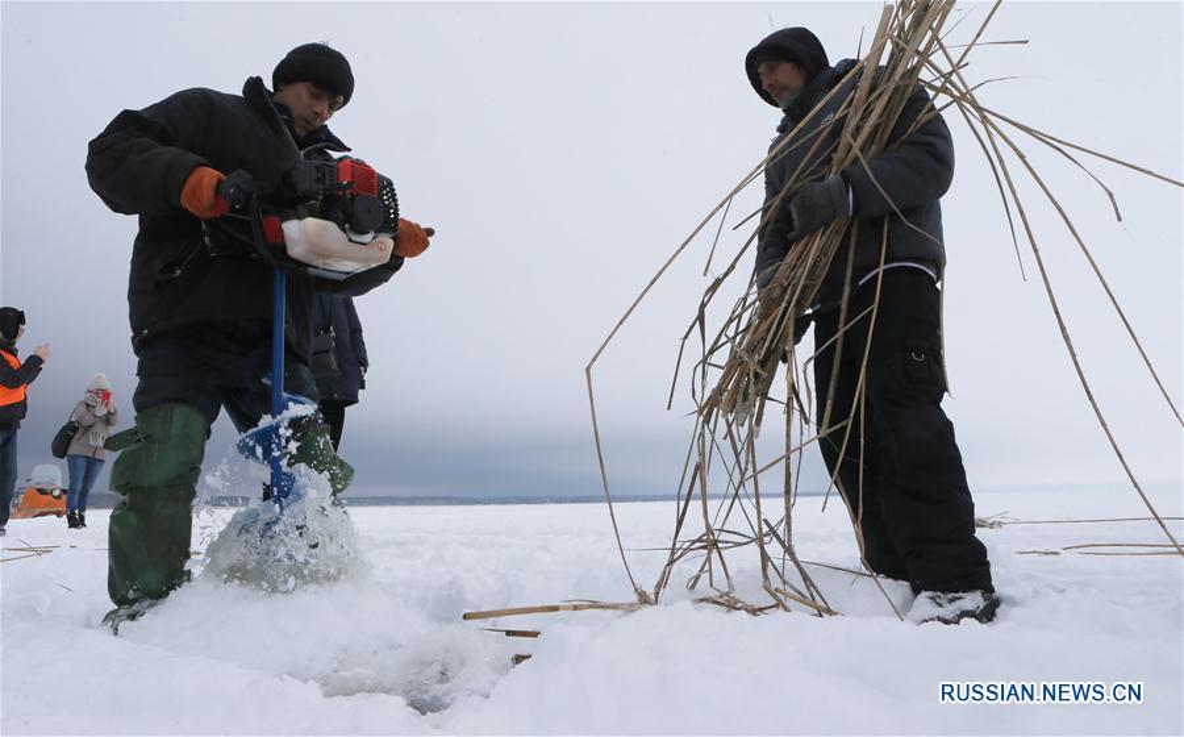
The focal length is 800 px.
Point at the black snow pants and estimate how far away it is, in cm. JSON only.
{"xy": [899, 436], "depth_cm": 215.6}
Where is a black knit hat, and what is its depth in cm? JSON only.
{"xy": [316, 69], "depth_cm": 278.6}
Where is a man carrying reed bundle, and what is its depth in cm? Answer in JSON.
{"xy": [887, 307], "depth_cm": 225.3}
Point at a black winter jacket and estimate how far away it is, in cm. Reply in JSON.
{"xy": [176, 234], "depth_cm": 253.5}
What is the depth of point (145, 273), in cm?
249.6
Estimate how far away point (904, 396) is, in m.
2.18
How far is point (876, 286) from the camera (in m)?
2.28
